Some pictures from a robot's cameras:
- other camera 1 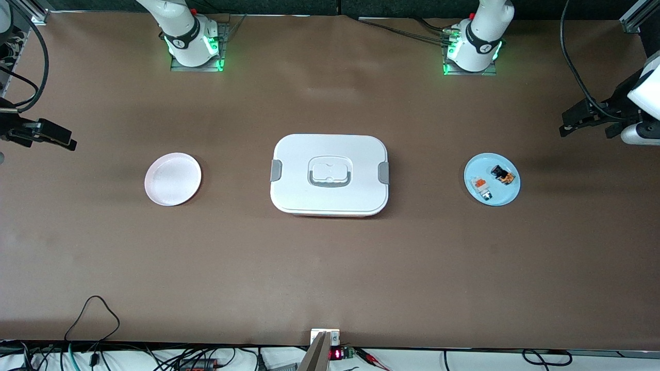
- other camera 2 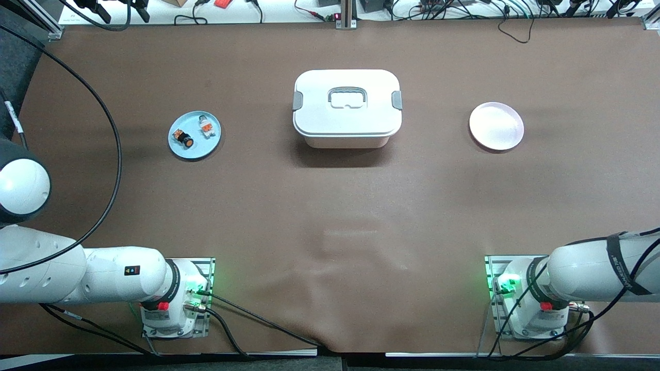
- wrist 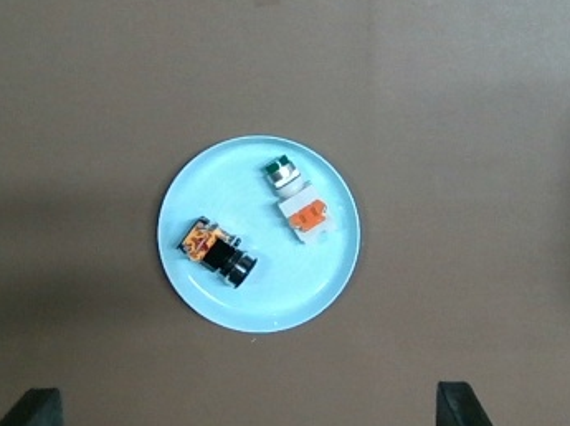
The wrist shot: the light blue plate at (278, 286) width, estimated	18.7 cm
